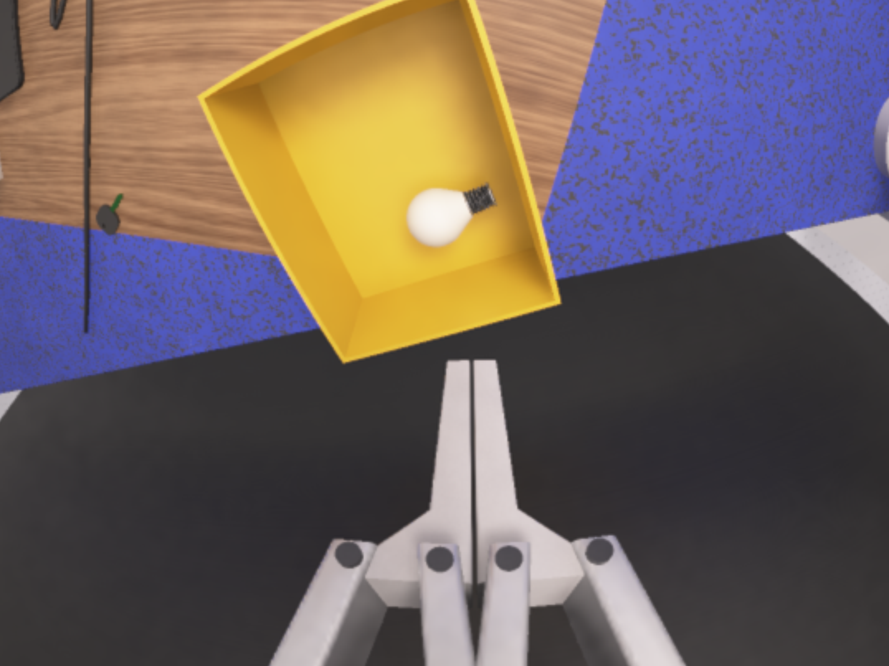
How far must I translate sideways so my jaws align with the bin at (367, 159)?
(1) left by 7 cm
(2) right by 7 cm
=> (1)
Tell me the sideways offset of the key relative to the end effector.
(1) right by 31 cm
(2) left by 31 cm
=> (2)
How far in front of the tool tip does the key sit along the approach axis, ignoring sideways offset?
(1) 18 cm
(2) 38 cm
=> (1)
